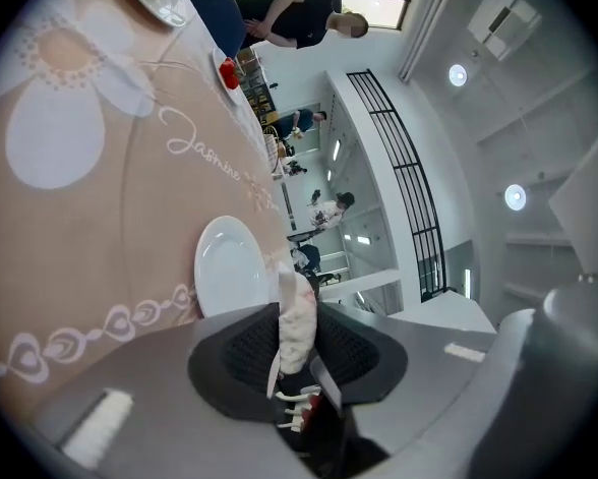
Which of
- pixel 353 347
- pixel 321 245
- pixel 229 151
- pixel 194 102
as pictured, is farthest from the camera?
pixel 321 245

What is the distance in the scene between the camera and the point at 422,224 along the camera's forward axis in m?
2.824

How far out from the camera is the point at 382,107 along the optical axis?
2641 mm

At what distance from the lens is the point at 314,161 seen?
459.7 cm

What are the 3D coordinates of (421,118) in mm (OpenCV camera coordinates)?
(3037, -2921, 2522)

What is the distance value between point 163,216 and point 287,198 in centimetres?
85.0

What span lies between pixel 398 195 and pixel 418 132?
1793 mm

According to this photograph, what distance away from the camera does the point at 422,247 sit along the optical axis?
112.38 inches

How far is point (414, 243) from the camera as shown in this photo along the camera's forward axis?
9.424 ft

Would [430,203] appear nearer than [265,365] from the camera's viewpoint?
No

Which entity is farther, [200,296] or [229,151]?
[229,151]

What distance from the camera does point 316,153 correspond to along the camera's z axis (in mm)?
4650

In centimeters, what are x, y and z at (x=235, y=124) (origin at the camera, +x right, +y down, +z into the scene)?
(-13.6, -24.3, 26.4)

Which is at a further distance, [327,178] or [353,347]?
[327,178]

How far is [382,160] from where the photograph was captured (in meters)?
2.738

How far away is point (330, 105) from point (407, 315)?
576.5 centimetres

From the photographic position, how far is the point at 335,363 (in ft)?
0.273

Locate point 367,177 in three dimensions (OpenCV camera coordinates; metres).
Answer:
(1.606, -1.433, 3.244)

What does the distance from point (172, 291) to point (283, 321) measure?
8.0 centimetres

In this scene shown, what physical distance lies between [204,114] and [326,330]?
282 mm

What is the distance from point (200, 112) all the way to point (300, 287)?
24.4 cm

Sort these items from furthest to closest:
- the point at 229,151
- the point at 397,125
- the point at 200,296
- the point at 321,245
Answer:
the point at 321,245
the point at 397,125
the point at 229,151
the point at 200,296

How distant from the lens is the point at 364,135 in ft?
8.923
